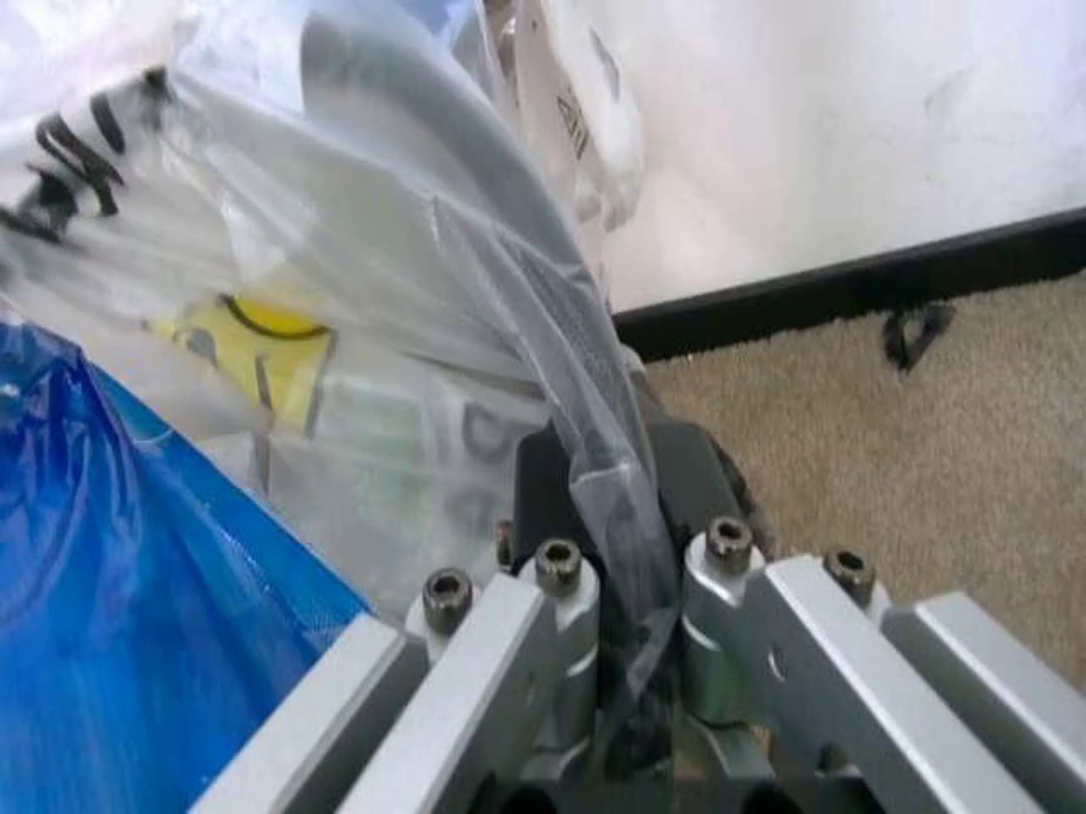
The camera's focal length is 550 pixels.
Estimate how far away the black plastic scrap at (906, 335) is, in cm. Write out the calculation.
True size ≈ 6.7 cm
Edge pixels: (888, 357), (934, 303)
Apparent size = √((934 - 888)² + (357 - 303)²) = 71 px
Distance = focal length × true size / apparent size = 550 × 6.7 / 71 = 51.9 cm
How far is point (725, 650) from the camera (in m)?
0.09
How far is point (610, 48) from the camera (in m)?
0.39
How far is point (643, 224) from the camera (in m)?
0.47
